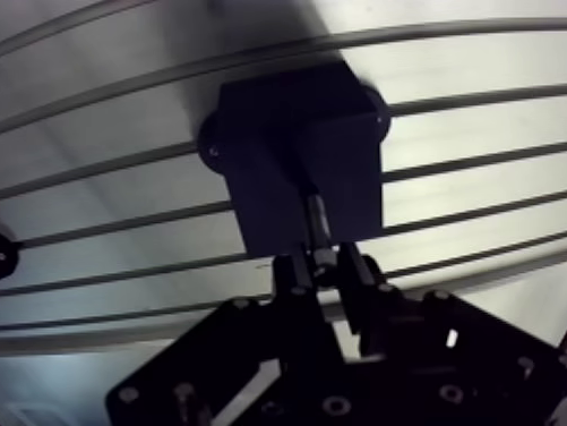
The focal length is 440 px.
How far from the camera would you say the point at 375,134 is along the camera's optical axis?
19.4cm

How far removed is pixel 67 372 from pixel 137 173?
0.267 metres

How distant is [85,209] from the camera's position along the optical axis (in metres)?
0.288

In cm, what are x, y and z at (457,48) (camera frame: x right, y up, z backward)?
(10.8, 10.0, -23.8)

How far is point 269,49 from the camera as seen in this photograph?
0.235 m

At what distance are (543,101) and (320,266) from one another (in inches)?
8.66

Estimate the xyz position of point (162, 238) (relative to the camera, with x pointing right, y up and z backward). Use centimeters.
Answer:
(-8.9, -1.9, -31.1)

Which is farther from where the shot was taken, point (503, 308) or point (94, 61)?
point (503, 308)

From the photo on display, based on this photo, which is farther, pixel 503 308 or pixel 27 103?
pixel 503 308

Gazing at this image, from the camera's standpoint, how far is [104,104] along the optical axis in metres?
0.242

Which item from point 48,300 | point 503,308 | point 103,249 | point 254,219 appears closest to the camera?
point 254,219

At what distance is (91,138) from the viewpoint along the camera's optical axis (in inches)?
10.02

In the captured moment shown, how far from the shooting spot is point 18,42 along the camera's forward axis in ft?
0.689

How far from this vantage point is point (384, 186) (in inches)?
11.76

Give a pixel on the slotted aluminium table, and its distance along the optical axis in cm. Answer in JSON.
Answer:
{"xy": [515, 124], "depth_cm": 27.4}

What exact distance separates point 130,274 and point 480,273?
308 millimetres

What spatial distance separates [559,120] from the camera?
273 millimetres

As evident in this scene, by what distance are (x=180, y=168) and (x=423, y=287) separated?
0.235 metres
